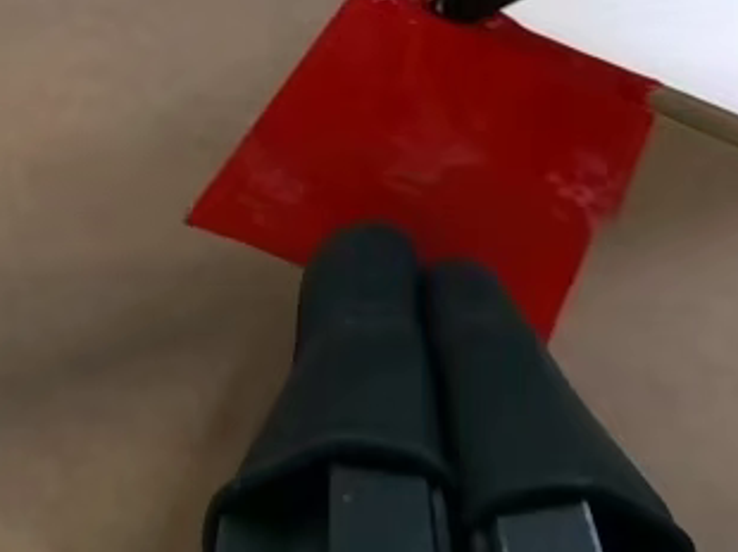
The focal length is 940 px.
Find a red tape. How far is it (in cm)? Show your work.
Pixel: (479, 139)
Edges: (278, 91), (598, 227)
Size in the image = √((598 − 278)² + (227 − 91)²) = 348 px
True size ≈ 4.7 cm
Distance = focal length × true size ÷ size in the image = 940 × 4.7 ÷ 348 = 12.7 cm
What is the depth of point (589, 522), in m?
0.058
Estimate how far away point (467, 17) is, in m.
0.140
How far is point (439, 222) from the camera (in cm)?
12.0
